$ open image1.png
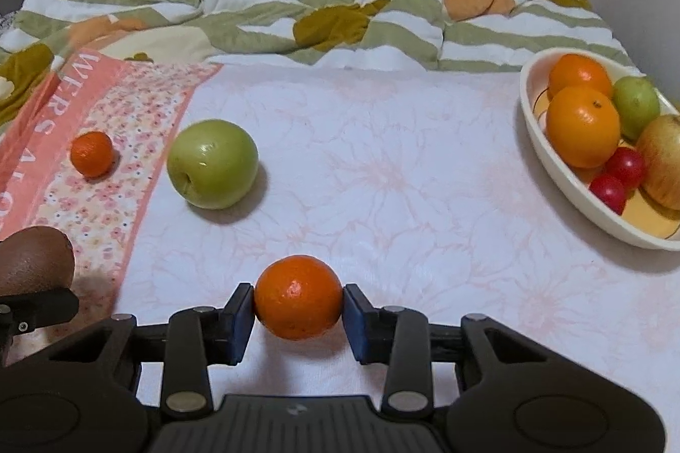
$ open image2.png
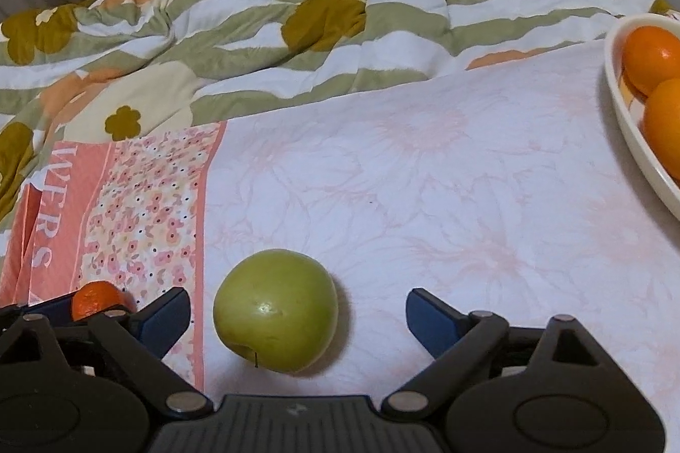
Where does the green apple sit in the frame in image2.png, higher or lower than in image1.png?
Lower.
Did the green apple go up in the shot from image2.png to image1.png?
Yes.
